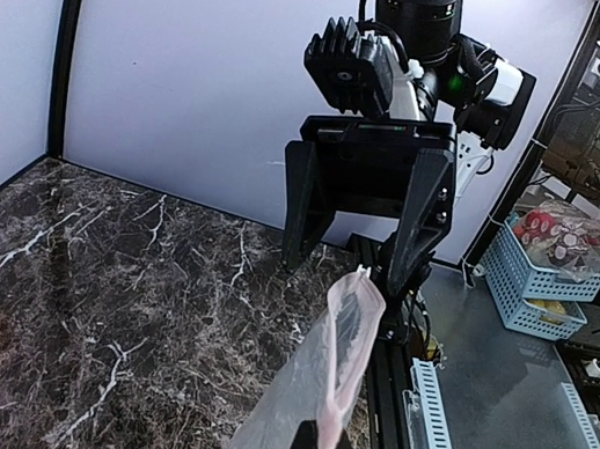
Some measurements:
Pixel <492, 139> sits 512 mm from the camera.
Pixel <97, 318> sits 477 mm from the camera.
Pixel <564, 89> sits 657 mm from the camera.
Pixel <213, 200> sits 852 mm from the camera.
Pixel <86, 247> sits 576 mm from the camera.
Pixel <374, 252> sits 849 mm from the camera.
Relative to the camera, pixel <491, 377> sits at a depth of 616 mm.
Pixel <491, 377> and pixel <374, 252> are 363 mm apart.
